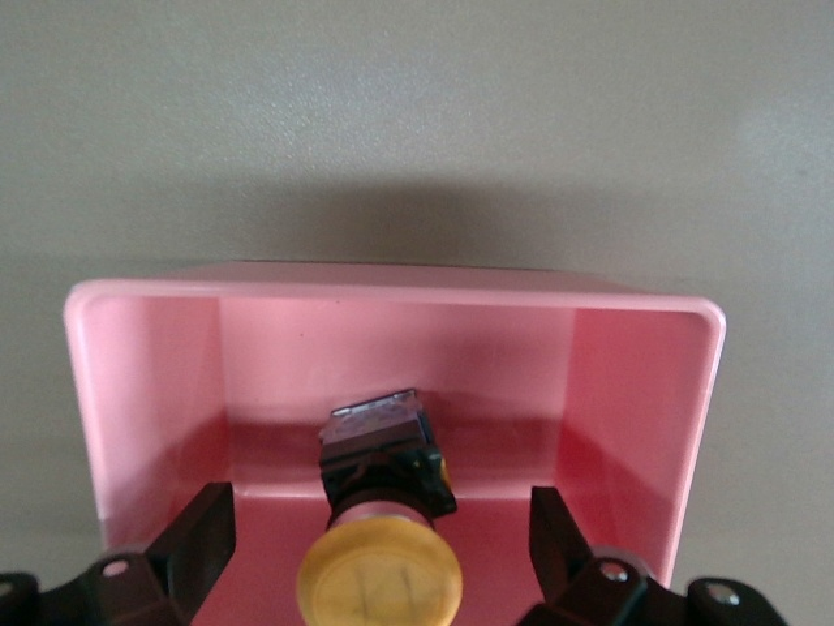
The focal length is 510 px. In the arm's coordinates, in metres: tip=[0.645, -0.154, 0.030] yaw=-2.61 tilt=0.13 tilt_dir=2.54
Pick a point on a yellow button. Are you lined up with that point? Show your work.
Yellow button: pixel (381, 584)
Where the gripper would land: (386, 449)
Error right in the picture ≈ -0.001 m
Error up in the picture ≈ 0.012 m (measured parallel to the ground, though from here the point appears below the landing spot)
Picture right, in the arm's axes = (cos(yaw), sin(yaw)) = (cos(-2.61), sin(-2.61)) = (-0.862, -0.507)
Picture up, in the arm's axes = (-sin(yaw), cos(yaw)) = (0.507, -0.862)
Move = error right × picture right + error up × picture up = -0.001 × (-0.862, -0.507) + 0.012 × (0.507, -0.862) = (0.007, -0.010) m
Target = tip + move = (0.645, -0.154) + (0.007, -0.010) = (0.652, -0.164) m
Length of the move = √(0.007² + (-0.010)²) = 0.012 m
Lined up (within 0.02 m)? 0.012 < 0.02, so yes
